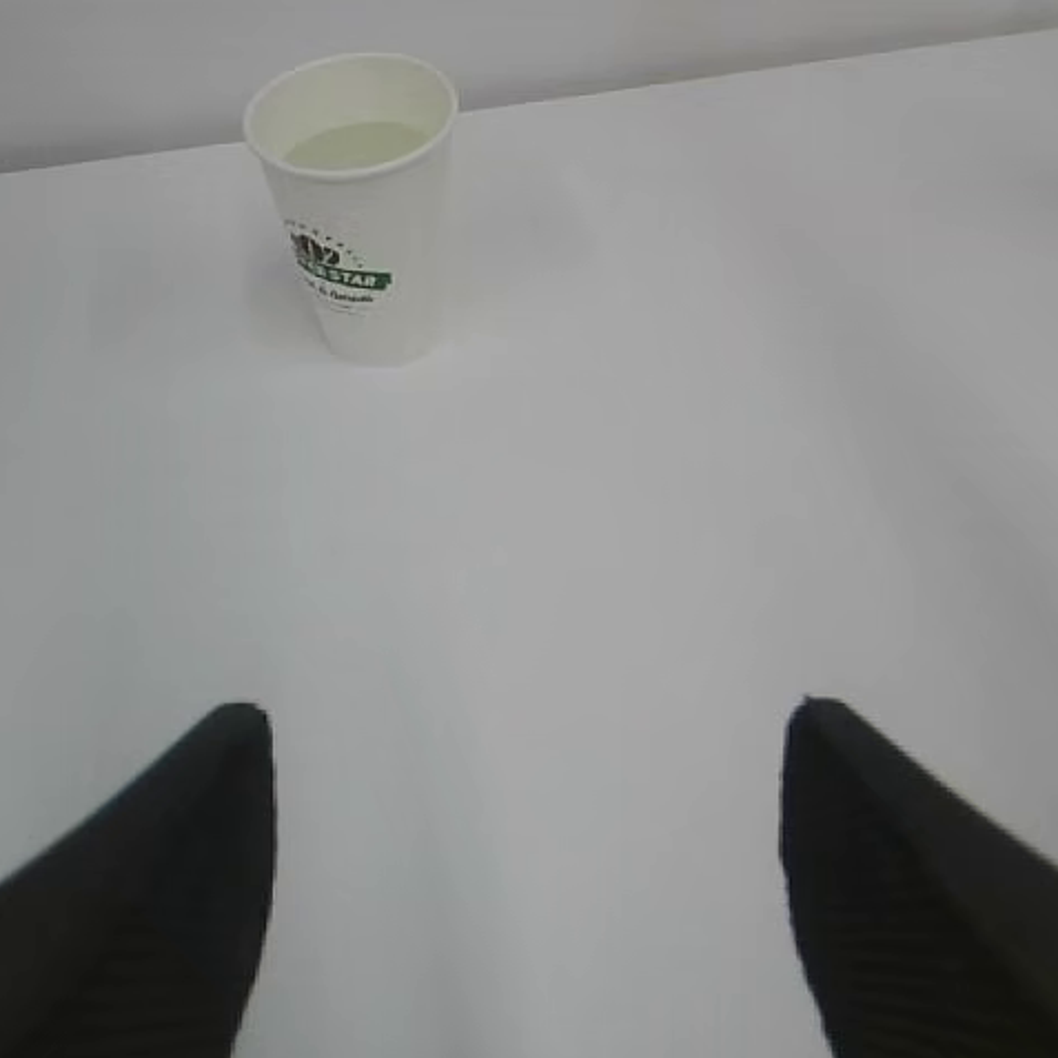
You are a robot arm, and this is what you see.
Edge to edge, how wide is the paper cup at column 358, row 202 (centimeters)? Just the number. 7.0
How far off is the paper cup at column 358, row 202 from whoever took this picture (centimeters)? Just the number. 42.7
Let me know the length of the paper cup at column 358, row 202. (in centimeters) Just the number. 13.2
